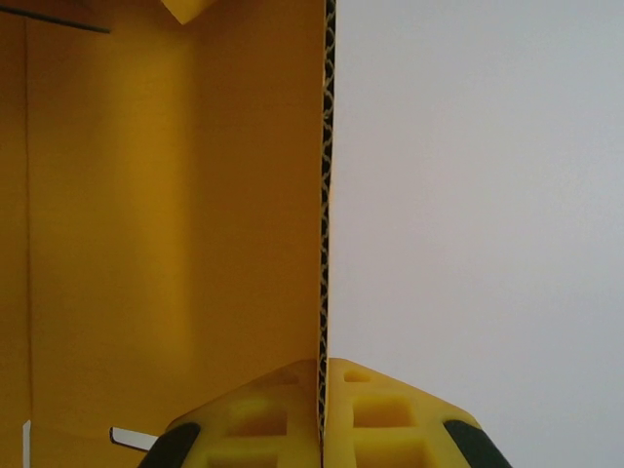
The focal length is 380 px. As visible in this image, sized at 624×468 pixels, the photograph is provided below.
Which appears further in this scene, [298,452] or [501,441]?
[501,441]

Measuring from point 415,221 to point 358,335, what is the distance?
141 millimetres

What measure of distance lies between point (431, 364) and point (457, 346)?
1.37 inches

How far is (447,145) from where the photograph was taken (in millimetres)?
355

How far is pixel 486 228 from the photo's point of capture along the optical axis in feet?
1.154

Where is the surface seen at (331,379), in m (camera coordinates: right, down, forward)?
(0.003, 0.030, 0.079)

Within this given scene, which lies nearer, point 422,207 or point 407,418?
point 407,418

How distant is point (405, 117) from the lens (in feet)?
1.197

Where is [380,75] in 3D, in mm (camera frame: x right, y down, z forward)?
(64, -151, 363)

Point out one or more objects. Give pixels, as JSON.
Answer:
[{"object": "upright card wall", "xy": [175, 214]}]

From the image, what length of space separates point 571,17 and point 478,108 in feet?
0.308

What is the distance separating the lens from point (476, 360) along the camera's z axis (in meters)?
0.376

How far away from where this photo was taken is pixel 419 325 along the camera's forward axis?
394 mm

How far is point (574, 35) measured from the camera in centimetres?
30.4

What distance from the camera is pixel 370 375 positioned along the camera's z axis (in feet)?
0.266

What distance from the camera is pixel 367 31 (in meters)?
0.356

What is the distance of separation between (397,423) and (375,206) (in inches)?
12.75
